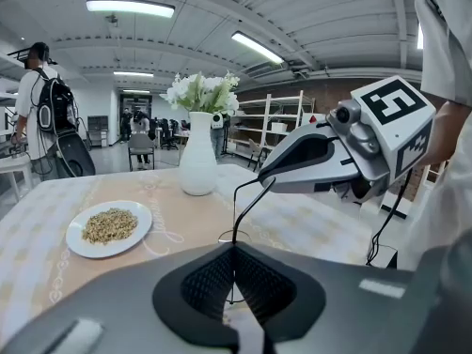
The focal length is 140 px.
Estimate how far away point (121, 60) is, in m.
2.868
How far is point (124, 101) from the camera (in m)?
4.734
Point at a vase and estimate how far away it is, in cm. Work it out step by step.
Position in the image: (197, 161)
Opposite edges: (197, 112), (197, 195)
Apparent span = 195 − 112 = 83 px
True span ≈ 20.0 cm
Depth = focal length × true span / apparent span = 140 × 20.0 / 83 = 33.7 cm
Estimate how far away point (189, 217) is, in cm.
26.7
